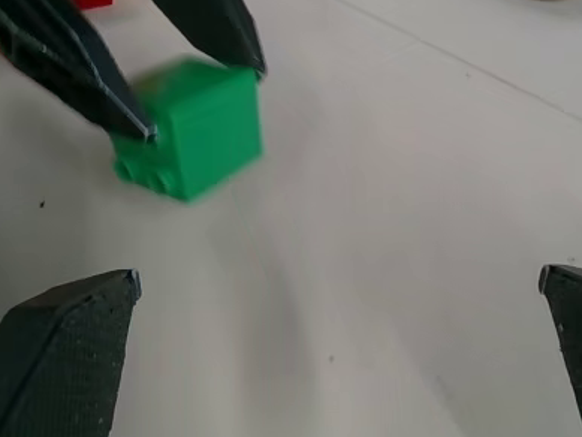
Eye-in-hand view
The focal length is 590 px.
Prompt: How far is pixel 382,53 from me, looking through this camera (m)?
Response: 0.364 m

Prompt: What's the depth of pixel 136,279 in this frame (m)?
Response: 0.101 m

Prompt: Between pixel 47,334 and pixel 292,219, which is nearer the lens?
Response: pixel 47,334

Prompt: Tell me the distance from the camera to pixel 14,385. I need it in m.
Response: 0.063 m

Prompt: Okay, pixel 220,180 versus pixel 86,107: which one's closer to the camera?
Response: pixel 86,107

Prompt: What's the spatial distance between pixel 220,180 and pixel 14,385 (m)?
Response: 0.160 m

